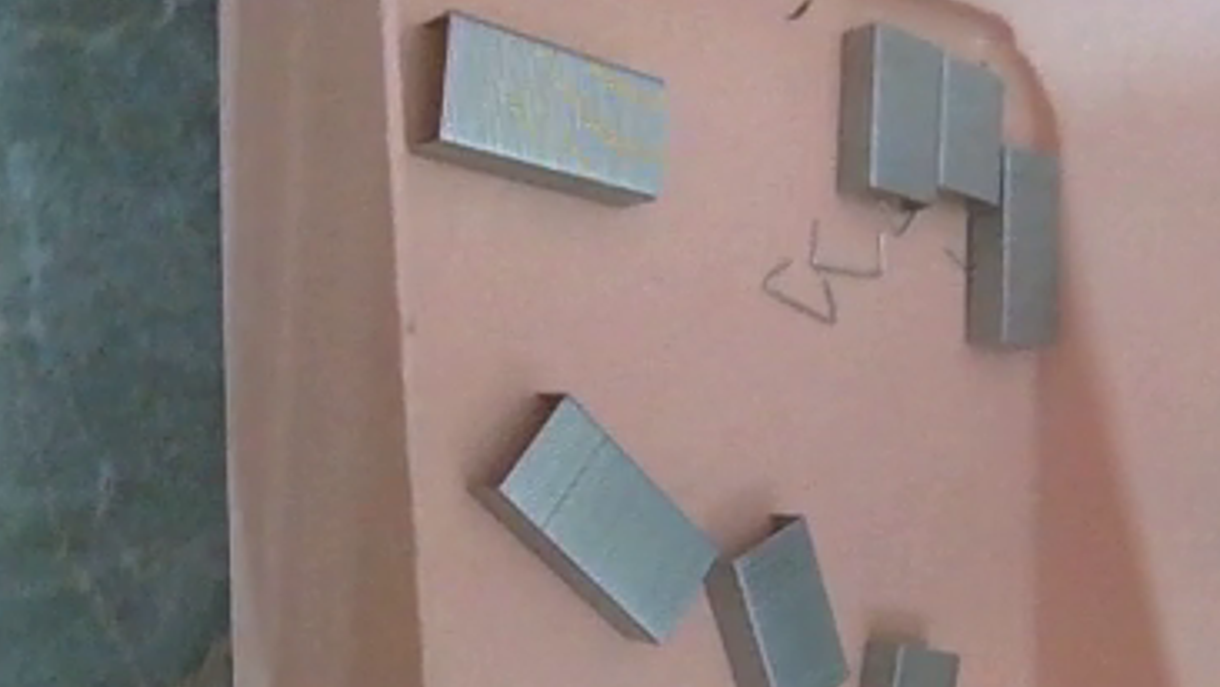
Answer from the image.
> Which one's further back, the salmon-pink shallow plastic tray or the short grey metal staple strips?
The salmon-pink shallow plastic tray
> Kindly provide the distance between the salmon-pink shallow plastic tray at x=1185, y=151 and the short grey metal staple strips at x=601, y=511.
4 inches
